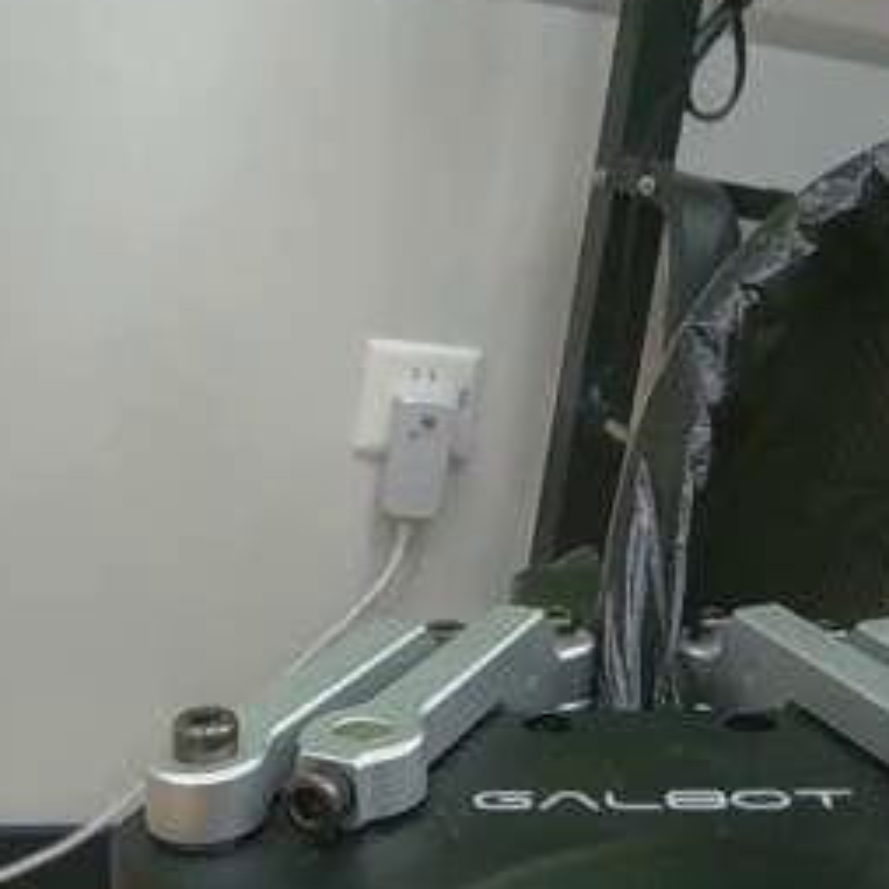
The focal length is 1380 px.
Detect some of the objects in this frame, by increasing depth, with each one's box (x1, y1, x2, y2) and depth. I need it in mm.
white power adapter: [378, 388, 458, 525], 985 mm
white wall outlet: [354, 340, 483, 458], 999 mm

